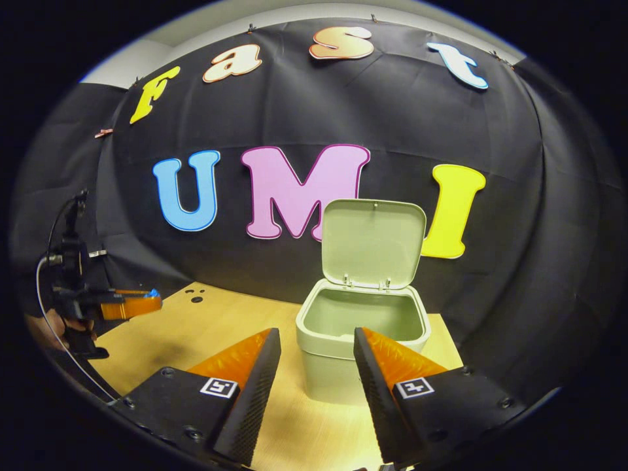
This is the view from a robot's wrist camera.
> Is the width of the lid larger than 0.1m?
Yes
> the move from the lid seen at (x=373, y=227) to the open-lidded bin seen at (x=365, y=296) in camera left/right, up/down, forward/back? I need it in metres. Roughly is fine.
0.00m to the left, then 0.16m down, then 0.05m forward
